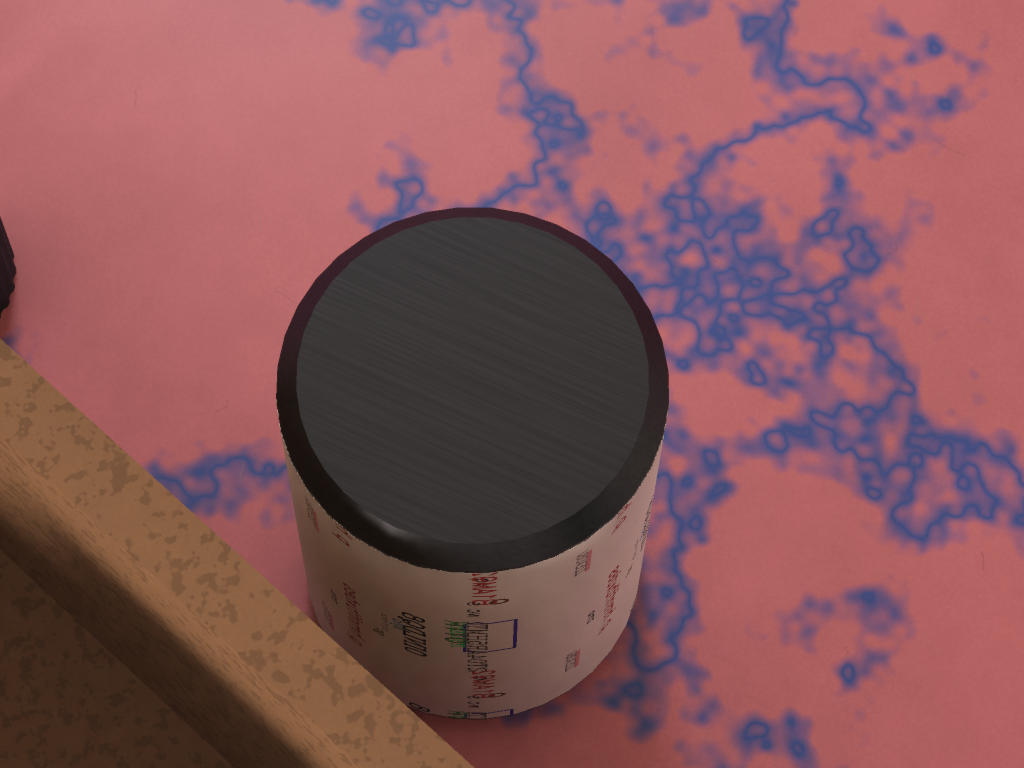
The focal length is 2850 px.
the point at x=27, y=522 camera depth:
57.0 cm
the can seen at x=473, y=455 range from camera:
52.6 cm
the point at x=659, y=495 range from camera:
64.0 cm
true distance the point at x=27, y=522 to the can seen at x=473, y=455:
10.1 cm
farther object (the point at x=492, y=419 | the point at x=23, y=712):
the point at x=23, y=712
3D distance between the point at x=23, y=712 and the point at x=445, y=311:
14.9 cm
